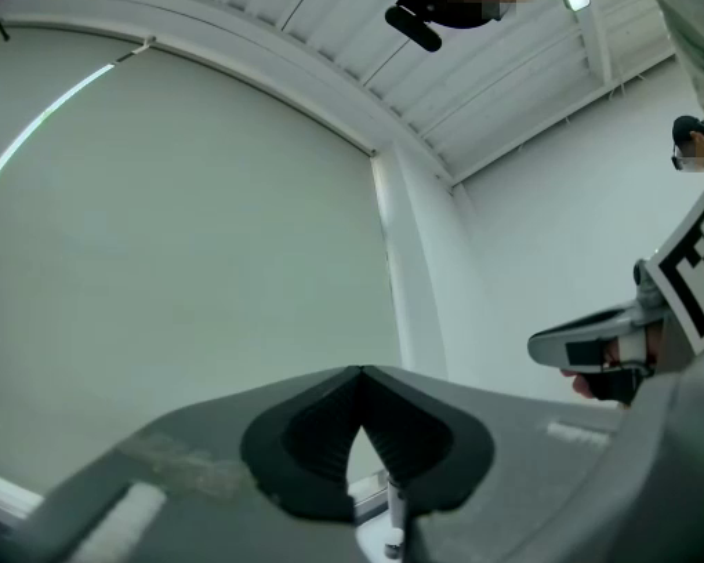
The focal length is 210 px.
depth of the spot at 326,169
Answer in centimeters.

The depth is 101.3 centimeters.

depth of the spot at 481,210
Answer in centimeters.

The depth is 163.4 centimeters.

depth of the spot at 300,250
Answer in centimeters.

The depth is 74.9 centimeters.

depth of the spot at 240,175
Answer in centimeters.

The depth is 66.6 centimeters.

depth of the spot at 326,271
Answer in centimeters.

The depth is 80.2 centimeters.

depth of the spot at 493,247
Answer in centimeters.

The depth is 152.2 centimeters.

